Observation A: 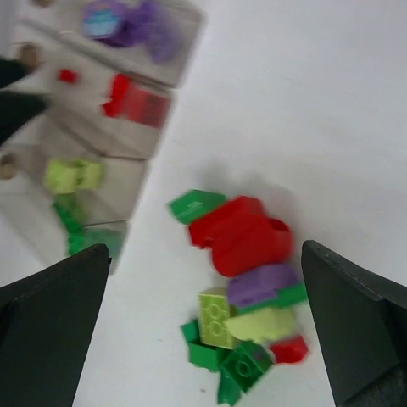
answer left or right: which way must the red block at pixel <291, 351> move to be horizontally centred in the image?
left
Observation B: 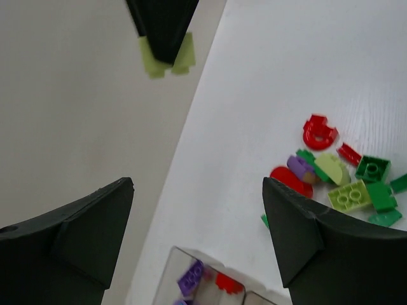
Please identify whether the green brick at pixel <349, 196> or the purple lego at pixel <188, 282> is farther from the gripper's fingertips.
purple lego
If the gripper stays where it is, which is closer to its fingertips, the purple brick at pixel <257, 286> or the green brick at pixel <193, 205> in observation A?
purple brick
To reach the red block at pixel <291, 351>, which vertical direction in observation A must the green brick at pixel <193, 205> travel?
down
